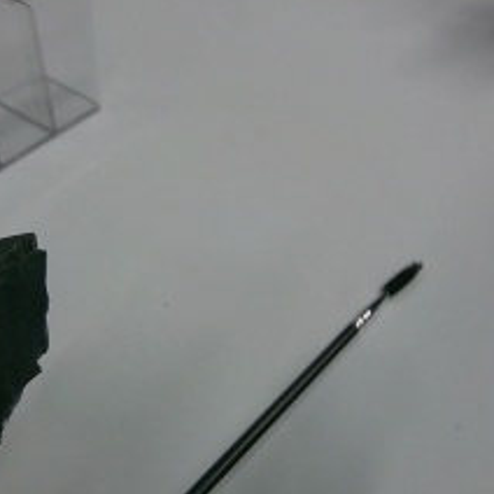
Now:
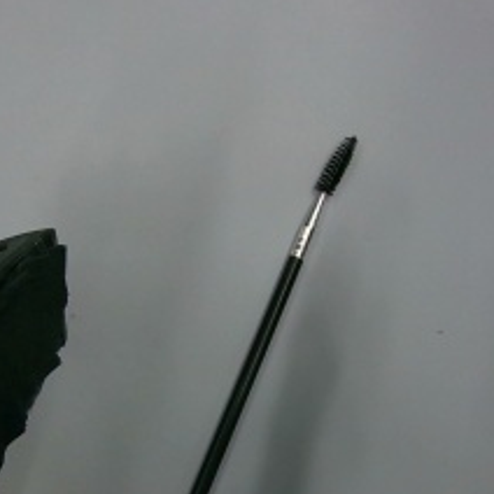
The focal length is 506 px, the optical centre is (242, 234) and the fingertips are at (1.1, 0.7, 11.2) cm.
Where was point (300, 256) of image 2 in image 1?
[358, 327]
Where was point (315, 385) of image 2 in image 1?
[332, 444]
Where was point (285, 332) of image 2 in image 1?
[323, 383]
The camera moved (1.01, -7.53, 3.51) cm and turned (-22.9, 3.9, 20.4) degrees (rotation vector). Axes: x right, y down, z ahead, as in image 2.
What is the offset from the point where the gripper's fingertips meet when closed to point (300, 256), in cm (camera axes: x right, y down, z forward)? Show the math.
Match in image 1: (358, 327)
Lens distortion: small
Without the rotation = (358, 327) rotated by (22.9, -3.9, -20.4) degrees = (314, 85)
Parallax in y = 85 - 256 = -171 px
Pixels from centre = 85 - 234 = -149 px
Depth = (focal length × move down - pixels from centre × move ahead) / parallax = (506 × (-7.53) - (-149) × 3.51) / (-171) = (-3810.18 - (-522.99)) / (-171) = -3287.19 / (-171) = 19.2 cm
Right of the camera = (x - centre x) × depth / focal length = (300 - 242) × 19.2 / 506 = 2.2 cm
Down from the camera = (y - centre y) × depth / focal length = (256 - 234) × 19.2 / 506 = 0.8 cm
Offset = (right, down, depth) - fingertips = (2.2, 0.8, 19.2) - (1.1, 0.7, 11.2) = (1.1, 0.1, 8.0) cm
Between the fingers? no
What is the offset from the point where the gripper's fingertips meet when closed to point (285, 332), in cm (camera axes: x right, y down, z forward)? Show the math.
Match in image 1: (323, 383)
Lens distortion: small
Without the rotation = (323, 383) rotated by (22.9, -3.9, -20.4) degrees = (297, 150)
Parallax in y = 150 - 332 = -182 px
Pixels from centre = 150 - 234 = -84 px
Depth = (focal length × move down - pixels from centre × move ahead) / parallax = (506 × (-7.53) - (-84) × 3.51) / (-182) = (-3810.18 - (-294.84)) / (-182) = -3515.34 / (-182) = 19.3 cm
Right of the camera = (x - centre x) × depth / focal length = (285 - 242) × 19.3 / 506 = 1.6 cm
Down from the camera = (y - centre y) × depth / focal length = (332 - 234) × 19.3 / 506 = 3.7 cm
Offset = (right, down, depth) - fingertips = (1.6, 3.7, 19.3) - (1.1, 0.7, 11.2) = (0.5, 3.0, 8.1) cm
Between the fingers? no
